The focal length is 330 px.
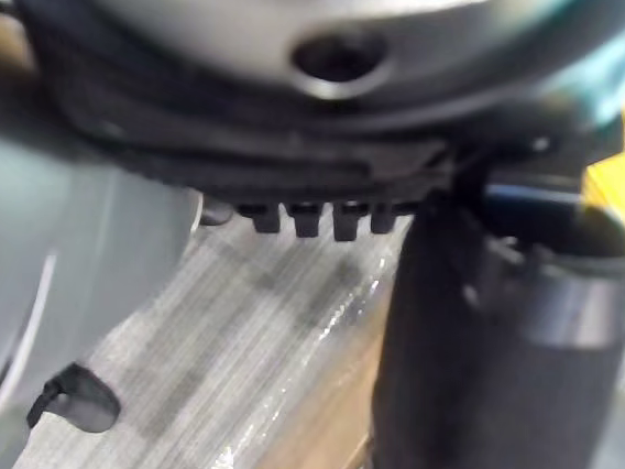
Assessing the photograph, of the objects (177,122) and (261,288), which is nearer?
(177,122)

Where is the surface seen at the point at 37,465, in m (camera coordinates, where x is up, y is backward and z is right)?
(-0.413, -0.563, -0.492)

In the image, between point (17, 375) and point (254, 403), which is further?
point (254, 403)

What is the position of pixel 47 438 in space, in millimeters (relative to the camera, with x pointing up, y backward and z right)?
(-360, -561, -467)

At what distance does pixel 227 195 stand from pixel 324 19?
0.144 ft

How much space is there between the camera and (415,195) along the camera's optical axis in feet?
0.209

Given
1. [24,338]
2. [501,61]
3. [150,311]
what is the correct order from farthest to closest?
1. [150,311]
2. [24,338]
3. [501,61]

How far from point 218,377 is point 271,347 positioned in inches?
4.51

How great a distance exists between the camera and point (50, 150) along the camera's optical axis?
0.095 m

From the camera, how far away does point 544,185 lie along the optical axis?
0.160 ft

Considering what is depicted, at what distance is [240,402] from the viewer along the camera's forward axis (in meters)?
0.652

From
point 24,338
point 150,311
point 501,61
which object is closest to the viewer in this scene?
point 501,61

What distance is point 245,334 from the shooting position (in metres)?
0.631

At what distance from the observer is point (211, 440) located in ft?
2.127

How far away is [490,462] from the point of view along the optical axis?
0.051 metres

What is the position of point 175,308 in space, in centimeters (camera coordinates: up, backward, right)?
(-13.4, -58.7, -24.5)

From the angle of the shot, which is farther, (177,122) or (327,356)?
(327,356)

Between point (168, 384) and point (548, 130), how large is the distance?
0.698m

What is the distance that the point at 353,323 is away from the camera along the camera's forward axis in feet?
2.027

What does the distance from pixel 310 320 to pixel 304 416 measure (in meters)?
0.177

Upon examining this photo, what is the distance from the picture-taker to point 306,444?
0.534 m

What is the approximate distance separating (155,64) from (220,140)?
0.012 meters

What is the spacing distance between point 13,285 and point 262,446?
654 millimetres
